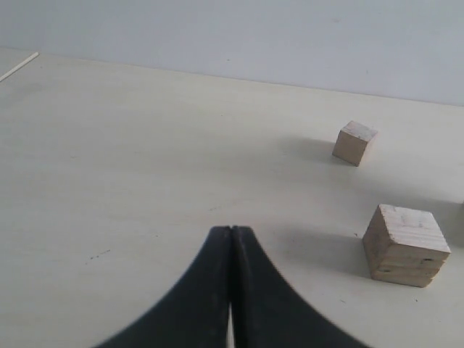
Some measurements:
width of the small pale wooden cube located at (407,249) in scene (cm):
7.7
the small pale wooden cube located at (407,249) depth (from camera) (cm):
30.4
